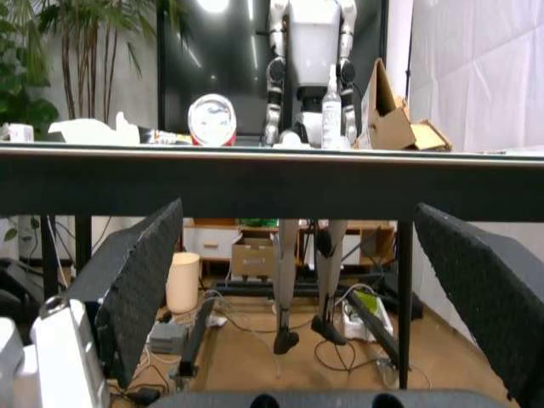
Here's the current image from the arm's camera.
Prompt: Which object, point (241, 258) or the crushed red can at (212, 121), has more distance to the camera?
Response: Point (241, 258).

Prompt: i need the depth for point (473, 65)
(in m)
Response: I'd say 1.463 m.

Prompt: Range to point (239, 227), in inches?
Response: Somewhere near 89.9 in.

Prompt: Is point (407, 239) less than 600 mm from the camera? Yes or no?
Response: No.

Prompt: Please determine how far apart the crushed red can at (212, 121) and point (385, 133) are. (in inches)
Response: Roughly 7.5 in in a straight line.

